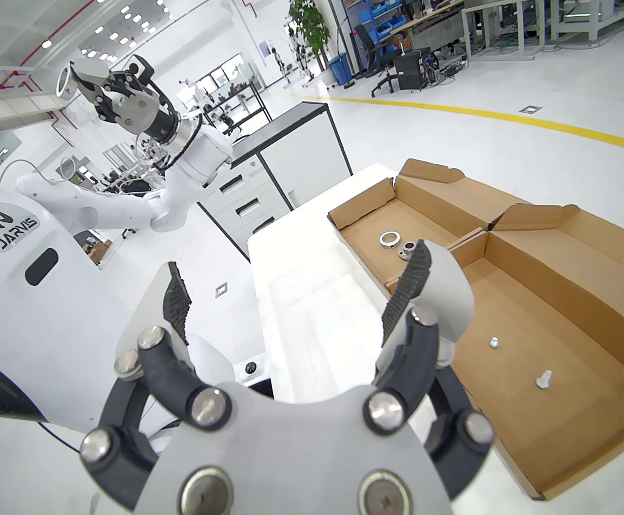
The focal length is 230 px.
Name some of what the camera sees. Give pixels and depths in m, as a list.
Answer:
- dark cabinet [292,145]: 1.024 m

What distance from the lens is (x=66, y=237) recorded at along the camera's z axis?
1.169ft

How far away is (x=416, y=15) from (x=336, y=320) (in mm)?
4424

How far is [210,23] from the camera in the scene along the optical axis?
462.6 centimetres

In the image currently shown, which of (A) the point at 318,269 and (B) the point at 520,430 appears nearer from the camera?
(B) the point at 520,430

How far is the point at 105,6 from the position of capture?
3761mm

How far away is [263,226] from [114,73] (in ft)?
2.906

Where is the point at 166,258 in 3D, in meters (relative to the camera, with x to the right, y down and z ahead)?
(-1.573, 0.092, 2.815)

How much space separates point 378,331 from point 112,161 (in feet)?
21.377

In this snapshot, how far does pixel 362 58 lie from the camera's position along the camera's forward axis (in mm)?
4147

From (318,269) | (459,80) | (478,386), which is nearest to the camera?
(478,386)

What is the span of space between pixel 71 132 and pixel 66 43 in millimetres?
1761

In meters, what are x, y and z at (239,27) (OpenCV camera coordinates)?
(-1.227, -4.745, 4.729)

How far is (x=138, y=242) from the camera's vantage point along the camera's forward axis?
3.761m

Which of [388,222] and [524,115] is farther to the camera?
[524,115]

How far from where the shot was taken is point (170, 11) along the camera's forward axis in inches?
171.73

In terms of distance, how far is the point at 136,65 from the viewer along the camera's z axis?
0.382 metres

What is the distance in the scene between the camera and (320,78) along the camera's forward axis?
516.0 centimetres
